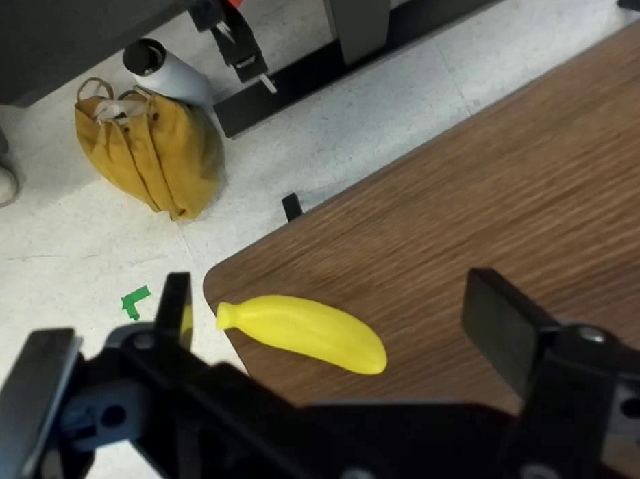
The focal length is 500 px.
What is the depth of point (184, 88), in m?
0.979
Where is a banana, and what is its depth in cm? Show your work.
Pixel: (295, 324)
Edge pixels: (225, 302), (386, 353)
Size in the image = √((386 - 225)² + (353 - 302)²) = 169 px
Real size ≈ 9.9 cm
Distance from the camera = focal length · real size / size in the image = 500 · 9.9 / 169 = 29.3 cm
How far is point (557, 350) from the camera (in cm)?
11.0
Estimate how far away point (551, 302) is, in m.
0.283
